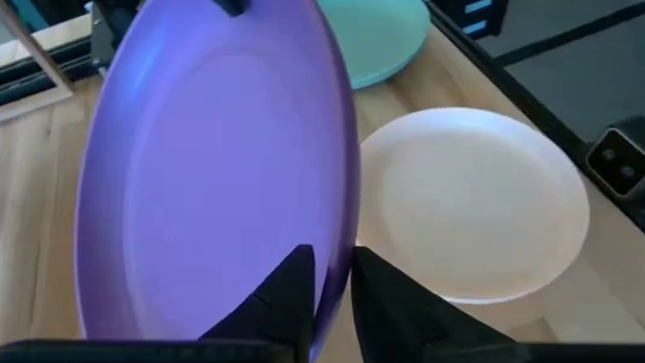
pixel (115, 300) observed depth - 17.9 centimetres
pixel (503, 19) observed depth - 73.1 centimetres
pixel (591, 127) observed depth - 139.6 centimetres
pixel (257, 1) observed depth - 15.0 centimetres
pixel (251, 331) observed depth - 5.9 centimetres
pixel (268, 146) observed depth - 14.5 centimetres
